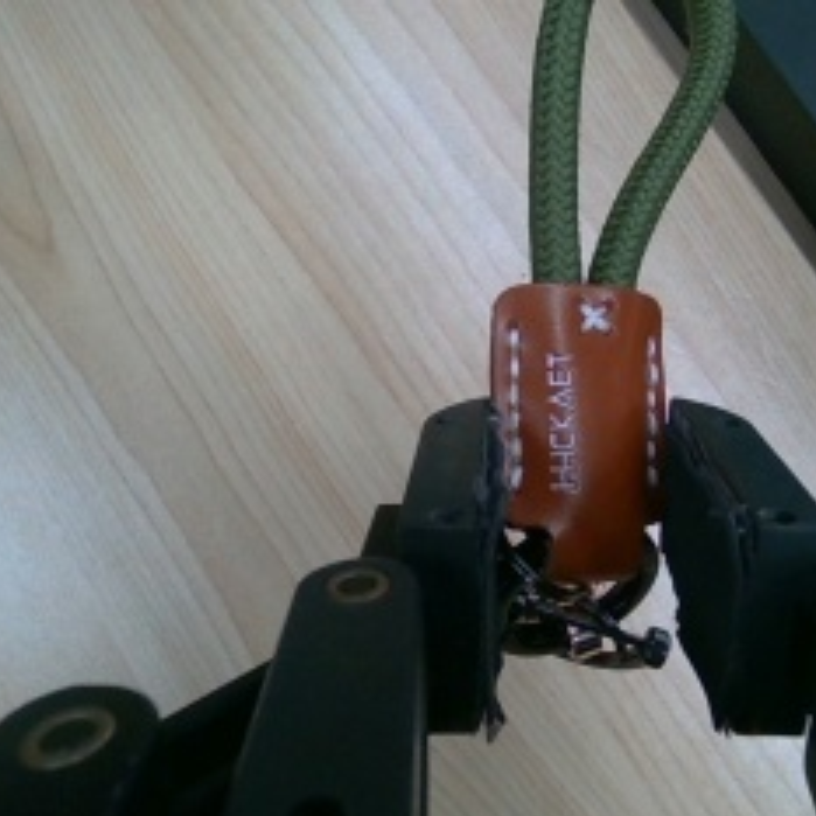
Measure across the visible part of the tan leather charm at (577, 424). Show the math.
Real size ≈ 3.8 cm
Edge pixels: (577, 285), (577, 583)
Size in the image = 583 - 285 = 298 px
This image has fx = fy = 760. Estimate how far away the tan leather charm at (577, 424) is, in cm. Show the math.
Depth = focal length × real size / size in the image = 760 × 3.8 / 298 = 9.7 cm
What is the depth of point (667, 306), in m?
0.21
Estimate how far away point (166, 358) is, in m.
0.21
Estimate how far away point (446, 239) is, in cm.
21.5
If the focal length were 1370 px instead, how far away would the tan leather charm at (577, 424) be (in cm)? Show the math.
Depth = focal length × real size / size in the image = 1370 × 3.8 / 298 = 17.5 cm
